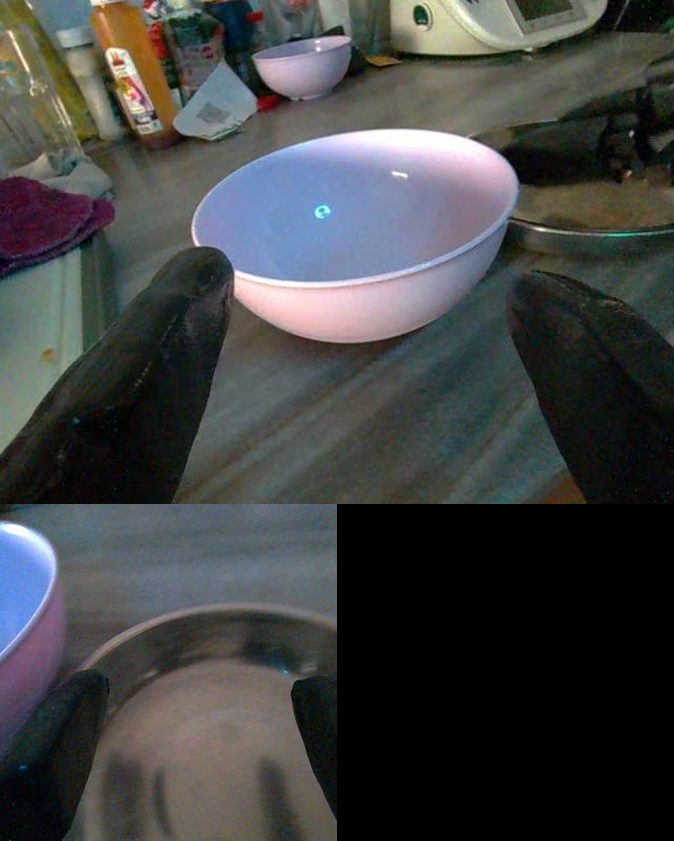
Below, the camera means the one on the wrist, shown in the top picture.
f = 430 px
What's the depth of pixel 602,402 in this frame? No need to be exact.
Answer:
68 mm from the camera.
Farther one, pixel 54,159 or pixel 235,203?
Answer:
pixel 54,159
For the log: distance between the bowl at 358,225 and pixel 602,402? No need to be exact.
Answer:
About 185 mm.
